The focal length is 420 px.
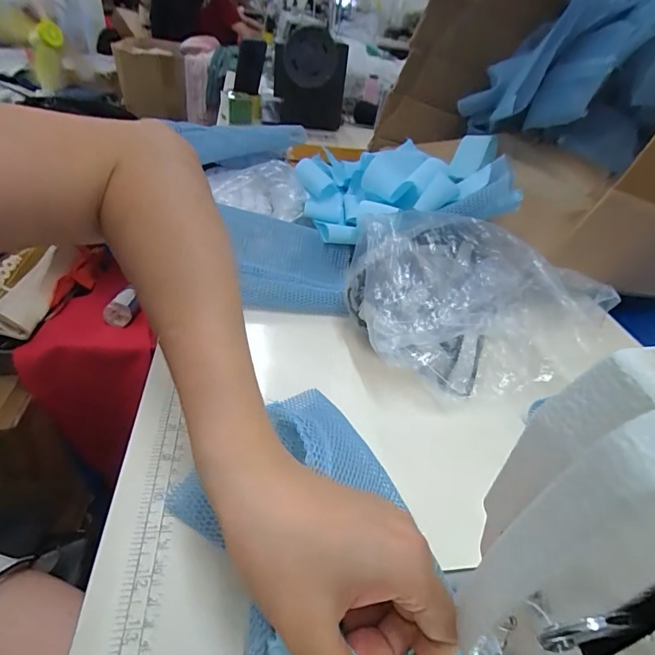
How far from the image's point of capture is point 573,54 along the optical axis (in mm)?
528

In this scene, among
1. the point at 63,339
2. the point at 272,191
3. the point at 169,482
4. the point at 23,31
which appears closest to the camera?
the point at 169,482

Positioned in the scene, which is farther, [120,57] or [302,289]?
[120,57]

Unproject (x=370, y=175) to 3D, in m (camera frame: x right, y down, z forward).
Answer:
(0.055, -0.193, 0.528)

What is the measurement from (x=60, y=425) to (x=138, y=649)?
0.565m

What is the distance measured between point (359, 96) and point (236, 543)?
127.7 cm

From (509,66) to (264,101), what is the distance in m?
0.632

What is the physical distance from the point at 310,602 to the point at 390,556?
39 millimetres

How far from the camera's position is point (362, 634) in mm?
204

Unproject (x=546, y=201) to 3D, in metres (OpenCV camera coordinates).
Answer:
(0.314, -0.181, 0.595)

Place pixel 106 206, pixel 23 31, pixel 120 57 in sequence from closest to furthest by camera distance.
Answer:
1. pixel 106 206
2. pixel 23 31
3. pixel 120 57

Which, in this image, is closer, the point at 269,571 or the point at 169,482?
the point at 269,571

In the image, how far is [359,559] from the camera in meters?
0.177

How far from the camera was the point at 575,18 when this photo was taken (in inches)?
19.31

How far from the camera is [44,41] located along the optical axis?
1.614 metres

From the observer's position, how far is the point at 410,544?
183 mm

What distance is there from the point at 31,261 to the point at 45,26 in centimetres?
151.6

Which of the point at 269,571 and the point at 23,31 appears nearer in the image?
the point at 269,571

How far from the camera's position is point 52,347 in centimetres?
60.0

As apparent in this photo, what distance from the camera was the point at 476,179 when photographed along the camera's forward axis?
47.1cm

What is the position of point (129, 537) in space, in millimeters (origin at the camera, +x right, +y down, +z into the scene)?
(-122, 129, 256)

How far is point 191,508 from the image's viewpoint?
0.276m

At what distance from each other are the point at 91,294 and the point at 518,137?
70.4 centimetres
